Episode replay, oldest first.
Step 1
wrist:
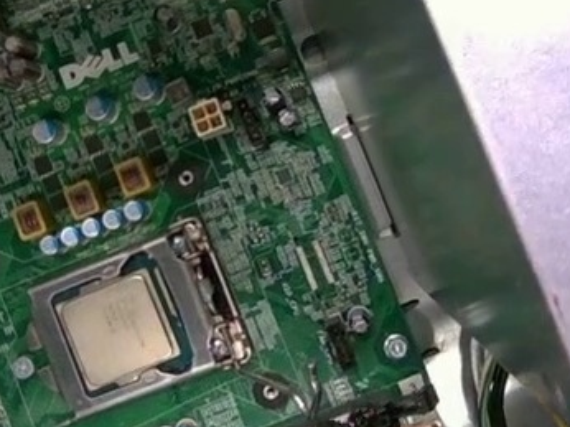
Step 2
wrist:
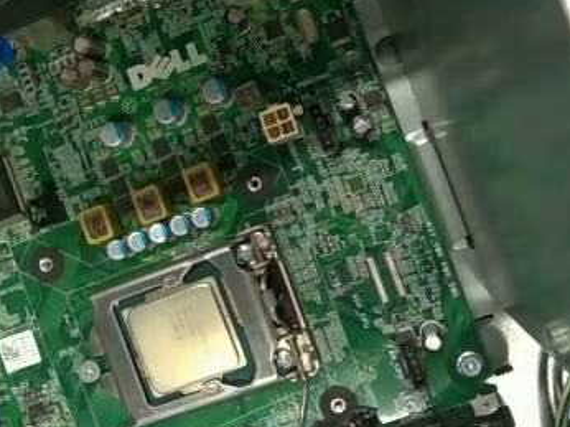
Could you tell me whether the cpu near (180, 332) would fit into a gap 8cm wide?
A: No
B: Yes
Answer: B
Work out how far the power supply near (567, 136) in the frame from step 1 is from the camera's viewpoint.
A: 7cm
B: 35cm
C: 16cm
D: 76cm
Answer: A
